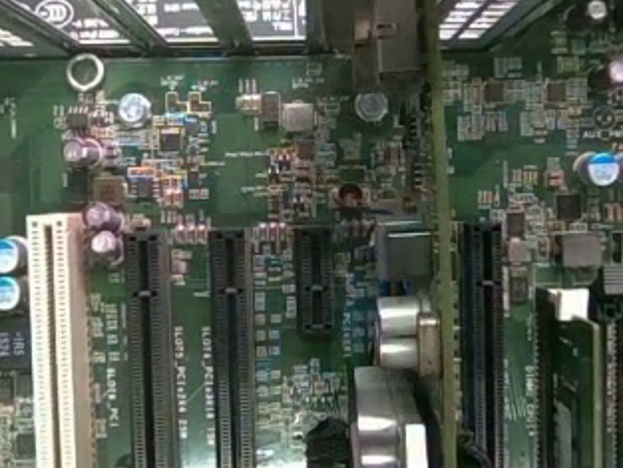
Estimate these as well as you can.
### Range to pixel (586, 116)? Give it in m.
0.194 meters

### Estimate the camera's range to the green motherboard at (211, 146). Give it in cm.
19.5 centimeters

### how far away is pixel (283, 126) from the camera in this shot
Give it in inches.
7.7 inches

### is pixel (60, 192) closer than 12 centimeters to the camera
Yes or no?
No

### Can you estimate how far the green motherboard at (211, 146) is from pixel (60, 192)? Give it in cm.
3.9 centimeters

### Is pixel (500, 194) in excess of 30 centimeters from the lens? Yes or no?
No

